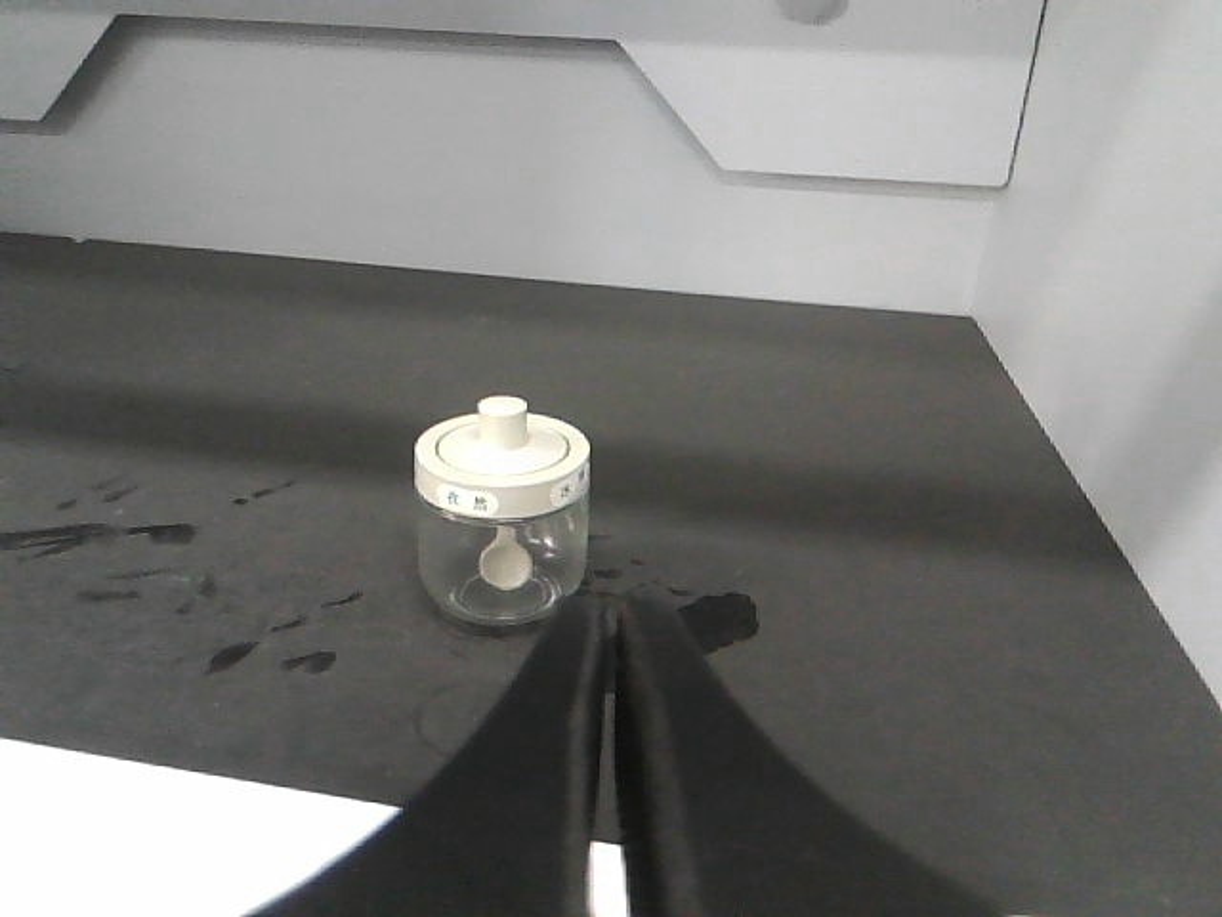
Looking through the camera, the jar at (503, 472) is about 40.9 centimetres away.
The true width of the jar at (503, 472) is 7.4 centimetres.
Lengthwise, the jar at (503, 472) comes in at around 10.6 centimetres.
